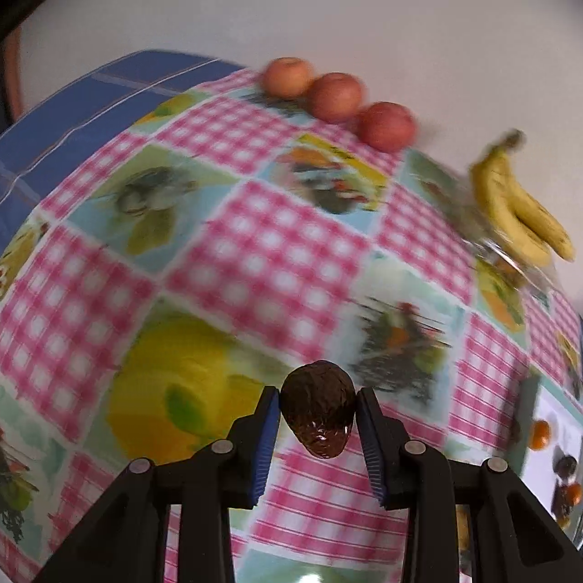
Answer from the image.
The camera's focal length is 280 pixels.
- width across the dark brown wrinkled fruit located at x=318, y=393 (cm): 3.2
